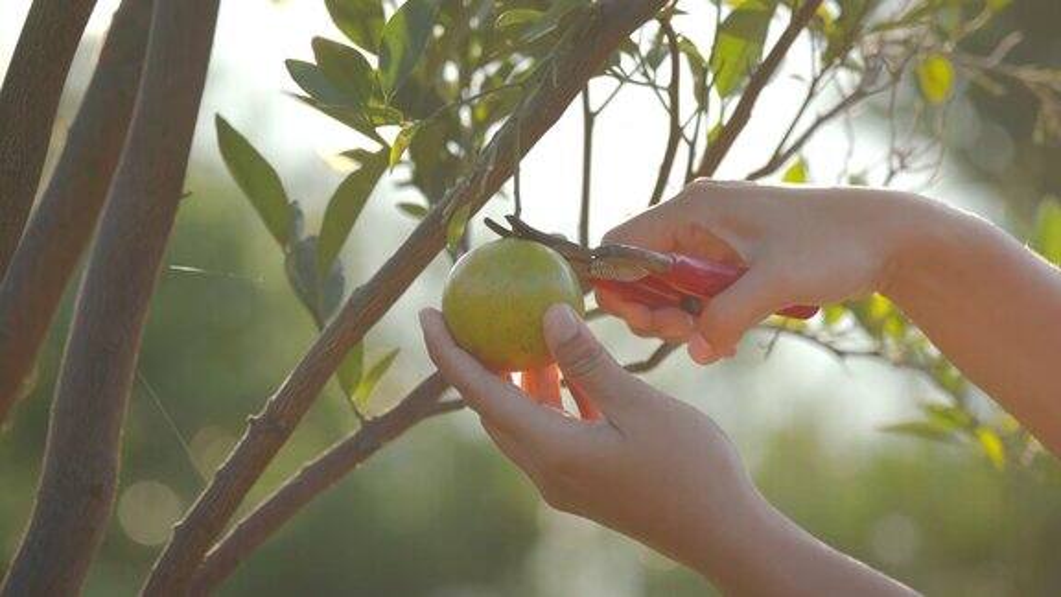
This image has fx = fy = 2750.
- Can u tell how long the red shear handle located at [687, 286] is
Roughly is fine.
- 0.1 m
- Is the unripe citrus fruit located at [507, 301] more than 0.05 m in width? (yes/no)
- yes
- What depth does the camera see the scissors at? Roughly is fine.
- 1.4 m
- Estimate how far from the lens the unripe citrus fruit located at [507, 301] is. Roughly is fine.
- 1.3 m
